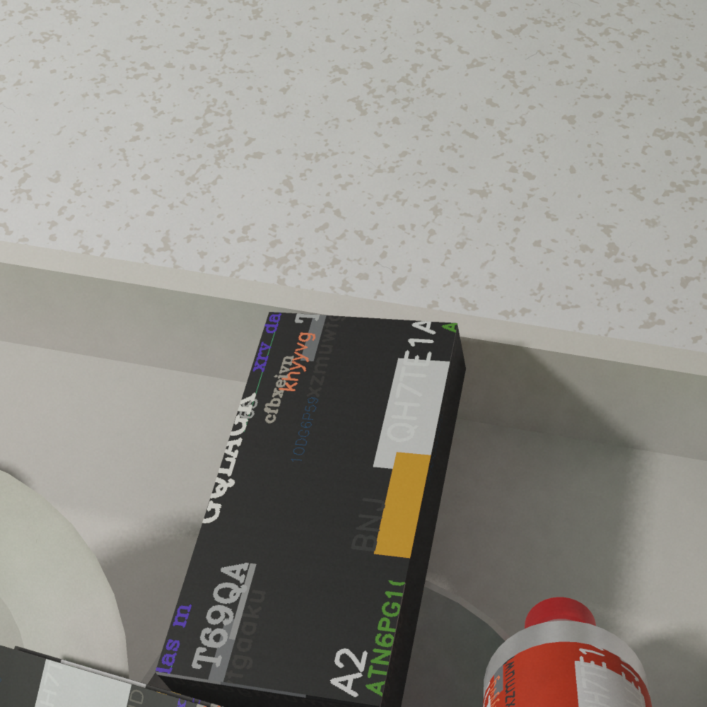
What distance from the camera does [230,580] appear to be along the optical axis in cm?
47.1

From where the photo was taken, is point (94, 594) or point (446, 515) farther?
point (446, 515)

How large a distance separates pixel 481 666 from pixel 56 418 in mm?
263

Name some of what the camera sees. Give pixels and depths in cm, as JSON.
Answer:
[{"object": "box", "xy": [320, 517], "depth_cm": 48.0}]

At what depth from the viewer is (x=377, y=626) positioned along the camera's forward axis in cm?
44.8

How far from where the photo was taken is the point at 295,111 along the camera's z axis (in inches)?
30.17

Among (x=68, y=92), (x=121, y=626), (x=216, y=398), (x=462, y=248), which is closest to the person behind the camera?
(x=121, y=626)

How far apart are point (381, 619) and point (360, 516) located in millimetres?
46

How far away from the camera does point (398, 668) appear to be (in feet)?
1.493

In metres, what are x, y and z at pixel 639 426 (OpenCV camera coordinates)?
(0.146, 0.037, 0.591)

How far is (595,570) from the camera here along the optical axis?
0.567 m

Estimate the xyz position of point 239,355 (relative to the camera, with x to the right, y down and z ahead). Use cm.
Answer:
(-6.0, 0.1, 61.5)

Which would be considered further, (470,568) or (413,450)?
(470,568)

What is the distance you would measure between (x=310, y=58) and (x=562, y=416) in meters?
0.338

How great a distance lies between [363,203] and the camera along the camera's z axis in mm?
717

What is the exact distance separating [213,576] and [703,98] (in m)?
0.490

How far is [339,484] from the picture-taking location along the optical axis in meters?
0.488

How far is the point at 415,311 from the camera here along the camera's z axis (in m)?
0.571
